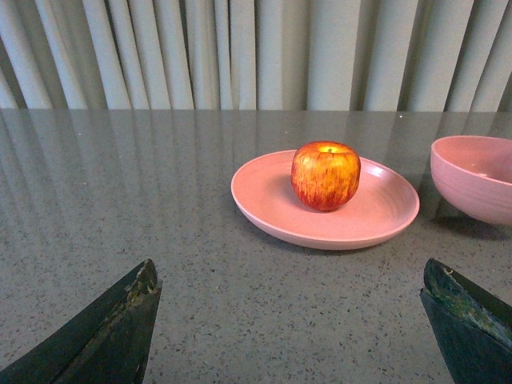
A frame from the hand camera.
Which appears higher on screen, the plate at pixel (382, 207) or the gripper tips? The plate at pixel (382, 207)
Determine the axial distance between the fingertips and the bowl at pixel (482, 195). Approx. 5.6 inches
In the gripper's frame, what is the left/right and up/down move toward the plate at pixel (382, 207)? 4.9 inches right / 4.2 inches down
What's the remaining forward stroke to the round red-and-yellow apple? Approx. 7.4 inches
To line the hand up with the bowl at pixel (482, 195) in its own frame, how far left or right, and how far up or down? 6.8 inches right / 2.2 inches down
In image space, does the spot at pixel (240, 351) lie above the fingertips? No
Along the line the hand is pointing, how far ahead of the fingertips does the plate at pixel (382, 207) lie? Approx. 8.0 inches
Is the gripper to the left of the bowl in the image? Yes
